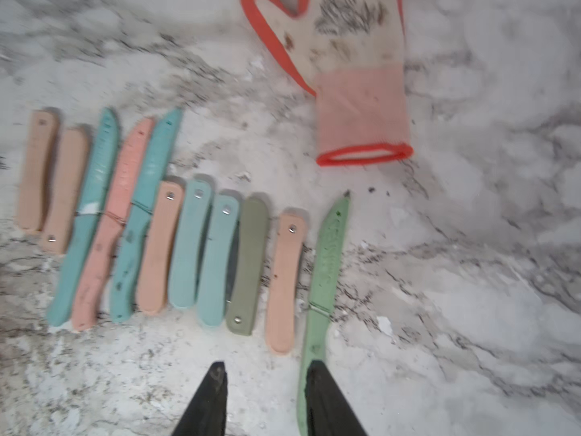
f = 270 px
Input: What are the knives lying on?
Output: A marble-patterned surface
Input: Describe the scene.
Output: Several folding knives in pastel colours lie side by side on a marble-patterned surface, some open and some folded. A see-through item with coloured edging lies above them, and dark gripper tips show at the bottom edge.
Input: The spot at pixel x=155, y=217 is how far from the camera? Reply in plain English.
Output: As far as I can tell, the spot at pixel x=155, y=217 is 198 mm from the camera.
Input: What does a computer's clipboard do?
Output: It temporarily holds copied or cut data so it can be pasted elsewhere.
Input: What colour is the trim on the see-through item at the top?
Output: The trim is red.
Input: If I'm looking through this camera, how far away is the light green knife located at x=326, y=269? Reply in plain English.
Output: Looking through the camera, the light green knife located at x=326, y=269 is about 207 mm away.
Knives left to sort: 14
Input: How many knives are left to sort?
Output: There are 14 knives left to sort.
